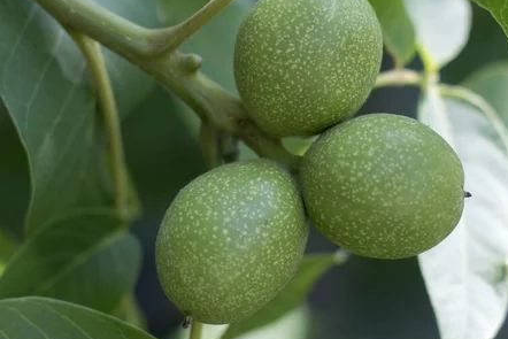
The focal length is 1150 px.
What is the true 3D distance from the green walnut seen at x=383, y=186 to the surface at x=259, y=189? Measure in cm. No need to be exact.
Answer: roughly 4 centimeters
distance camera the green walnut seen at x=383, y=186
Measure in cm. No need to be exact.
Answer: roughly 32 centimeters
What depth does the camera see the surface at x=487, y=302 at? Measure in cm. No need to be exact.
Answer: roughly 37 centimeters
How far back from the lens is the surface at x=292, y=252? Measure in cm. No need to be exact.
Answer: roughly 33 centimeters
